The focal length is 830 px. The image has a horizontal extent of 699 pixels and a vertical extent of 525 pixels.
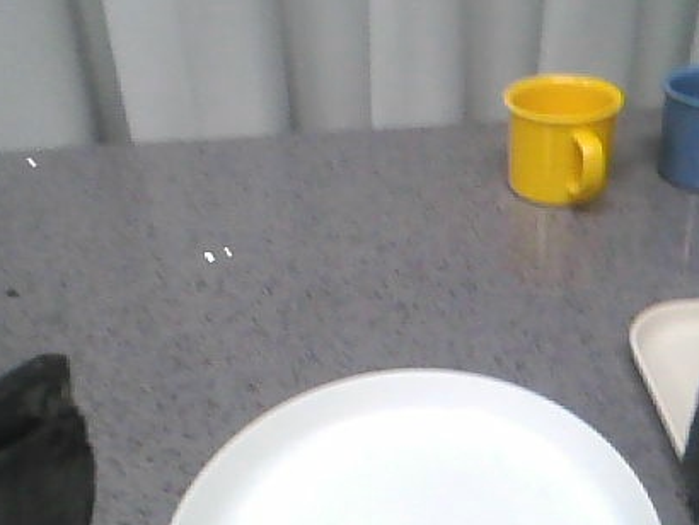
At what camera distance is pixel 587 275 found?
48.1cm

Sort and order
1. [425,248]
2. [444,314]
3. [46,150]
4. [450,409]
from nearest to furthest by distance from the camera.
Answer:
[450,409] → [444,314] → [425,248] → [46,150]

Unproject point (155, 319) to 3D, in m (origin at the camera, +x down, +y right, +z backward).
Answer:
(0.032, -0.108, -0.479)

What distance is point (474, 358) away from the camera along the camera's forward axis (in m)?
0.432

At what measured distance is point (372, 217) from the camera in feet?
1.827

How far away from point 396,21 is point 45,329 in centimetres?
33.8

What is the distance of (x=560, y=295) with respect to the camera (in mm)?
467

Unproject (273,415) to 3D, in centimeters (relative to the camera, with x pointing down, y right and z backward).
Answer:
(6.8, -3.4, -38.2)

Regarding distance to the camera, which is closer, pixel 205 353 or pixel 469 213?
pixel 205 353

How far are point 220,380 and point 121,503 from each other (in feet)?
0.261

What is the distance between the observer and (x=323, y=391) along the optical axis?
392mm

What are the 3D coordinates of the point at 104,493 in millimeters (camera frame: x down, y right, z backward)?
(101, -107, -380)

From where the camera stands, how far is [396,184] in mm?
594

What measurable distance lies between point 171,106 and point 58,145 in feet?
0.326

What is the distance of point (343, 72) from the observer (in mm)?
672

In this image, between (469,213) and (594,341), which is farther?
(469,213)

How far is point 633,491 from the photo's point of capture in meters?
0.331

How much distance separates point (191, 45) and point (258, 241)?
0.194m

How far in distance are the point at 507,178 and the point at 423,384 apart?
24.1cm

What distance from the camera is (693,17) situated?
2.113 feet

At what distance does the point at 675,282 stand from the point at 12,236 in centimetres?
42.1

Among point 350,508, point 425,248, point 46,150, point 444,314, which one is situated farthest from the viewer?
point 46,150

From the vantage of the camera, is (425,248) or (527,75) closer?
(425,248)
